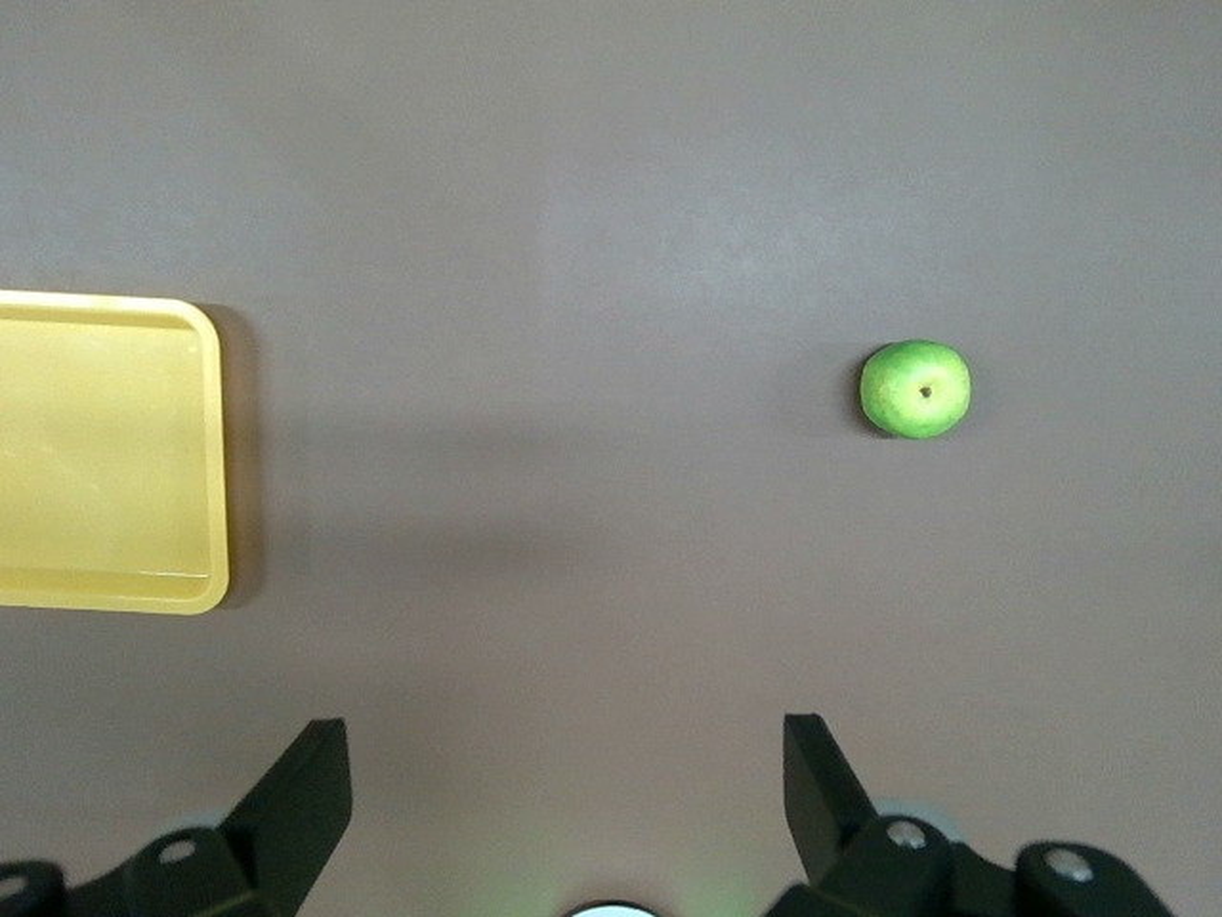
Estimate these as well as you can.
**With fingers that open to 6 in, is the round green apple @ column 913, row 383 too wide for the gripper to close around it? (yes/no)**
no

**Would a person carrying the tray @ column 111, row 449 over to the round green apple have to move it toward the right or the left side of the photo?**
right

